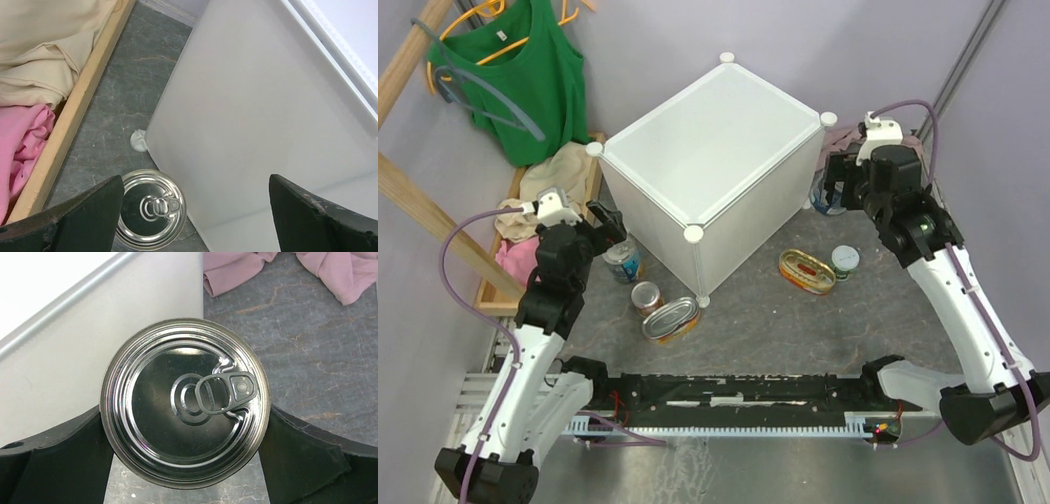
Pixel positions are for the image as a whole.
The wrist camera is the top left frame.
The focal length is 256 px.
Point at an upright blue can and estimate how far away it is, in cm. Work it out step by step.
Position in the image: (150, 209)
Endpoints: (147, 251), (157, 171)
Span in the image = √((157 - 147)² + (251 - 171)²) = 81 px
True span ≈ 8.4 cm
Distance = focal length · true span / span in the image = 256 · 8.4 / 81 = 26.5 cm
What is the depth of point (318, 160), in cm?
17.5
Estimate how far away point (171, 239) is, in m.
0.261
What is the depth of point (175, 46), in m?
0.521
